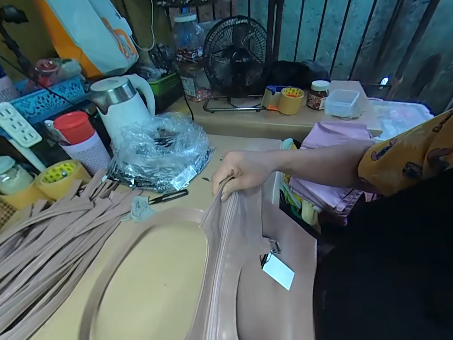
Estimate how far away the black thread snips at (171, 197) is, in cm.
50.2
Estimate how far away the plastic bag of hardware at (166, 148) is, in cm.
55.8
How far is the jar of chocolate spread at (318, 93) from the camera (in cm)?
79.3
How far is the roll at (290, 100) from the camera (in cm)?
80.1
